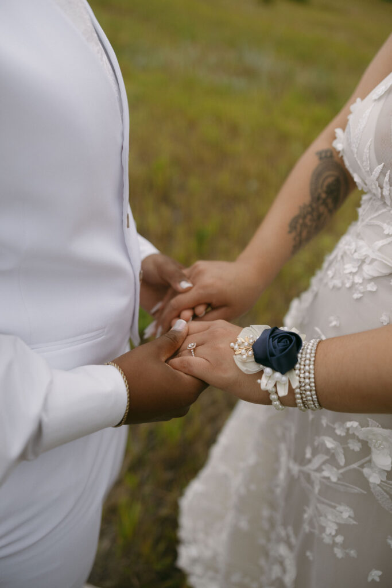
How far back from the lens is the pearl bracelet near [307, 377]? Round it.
58 centimetres
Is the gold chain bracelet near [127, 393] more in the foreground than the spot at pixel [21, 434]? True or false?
false
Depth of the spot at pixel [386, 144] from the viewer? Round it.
61 centimetres
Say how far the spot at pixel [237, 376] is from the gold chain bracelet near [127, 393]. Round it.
11 centimetres
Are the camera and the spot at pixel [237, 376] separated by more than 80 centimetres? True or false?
false
